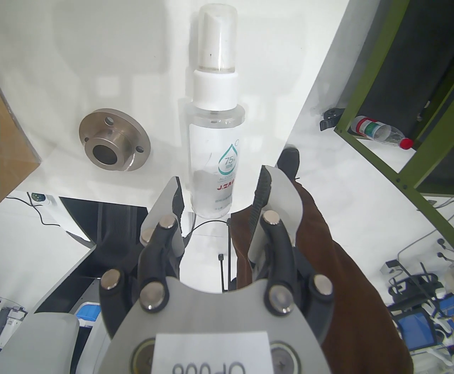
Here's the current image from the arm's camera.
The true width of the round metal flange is 2.3 inches.
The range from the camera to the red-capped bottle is 21.4 inches.
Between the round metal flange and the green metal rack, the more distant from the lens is the green metal rack.
